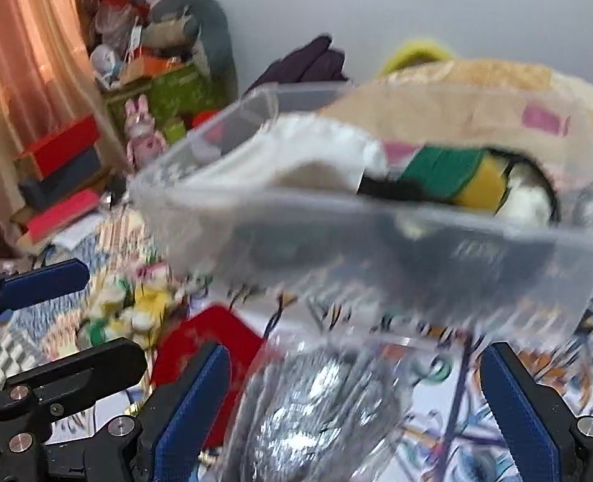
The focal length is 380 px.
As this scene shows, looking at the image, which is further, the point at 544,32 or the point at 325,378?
the point at 544,32

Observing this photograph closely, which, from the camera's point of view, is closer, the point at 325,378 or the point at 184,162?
the point at 325,378

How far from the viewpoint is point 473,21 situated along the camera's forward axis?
48.12 inches

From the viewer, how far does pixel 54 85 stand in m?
1.492

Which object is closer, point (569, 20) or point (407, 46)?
point (569, 20)

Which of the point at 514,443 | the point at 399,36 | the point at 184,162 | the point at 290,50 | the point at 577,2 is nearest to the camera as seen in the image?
the point at 514,443

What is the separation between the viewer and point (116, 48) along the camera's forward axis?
1709 mm

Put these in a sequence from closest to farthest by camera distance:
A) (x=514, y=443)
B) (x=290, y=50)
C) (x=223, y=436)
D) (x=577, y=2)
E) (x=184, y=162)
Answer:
(x=514, y=443) < (x=223, y=436) < (x=184, y=162) < (x=577, y=2) < (x=290, y=50)

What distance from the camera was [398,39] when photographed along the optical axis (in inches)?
55.62

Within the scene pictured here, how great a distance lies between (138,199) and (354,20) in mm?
1554

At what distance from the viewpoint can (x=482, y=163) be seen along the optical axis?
0.173 metres

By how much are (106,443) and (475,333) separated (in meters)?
0.167

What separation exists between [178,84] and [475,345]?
1.709 metres

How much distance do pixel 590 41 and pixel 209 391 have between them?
168.1 cm

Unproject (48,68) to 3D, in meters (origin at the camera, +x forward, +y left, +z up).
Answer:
(1.452, 1.239, 0.830)

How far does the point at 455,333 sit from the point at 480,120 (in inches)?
6.37

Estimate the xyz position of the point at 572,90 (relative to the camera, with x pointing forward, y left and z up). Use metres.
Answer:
(0.611, -0.564, 0.328)

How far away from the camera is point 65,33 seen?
144.2 centimetres

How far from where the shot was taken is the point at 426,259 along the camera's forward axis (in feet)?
0.497

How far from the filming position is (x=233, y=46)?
5.733 feet

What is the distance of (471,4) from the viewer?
46.52 inches

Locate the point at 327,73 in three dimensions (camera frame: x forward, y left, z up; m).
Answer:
(0.939, -0.070, 0.437)

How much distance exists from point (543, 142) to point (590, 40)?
1417 millimetres
